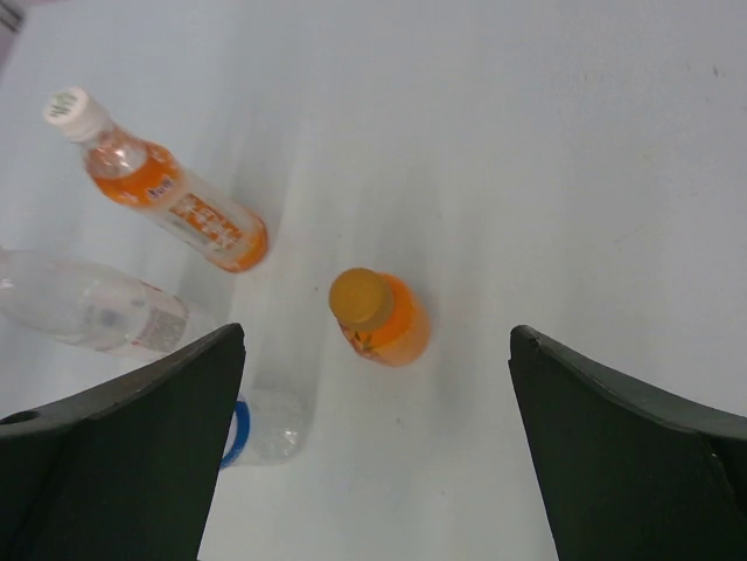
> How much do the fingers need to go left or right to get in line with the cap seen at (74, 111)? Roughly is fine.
18cm to the left
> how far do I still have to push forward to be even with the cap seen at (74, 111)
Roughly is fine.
17cm
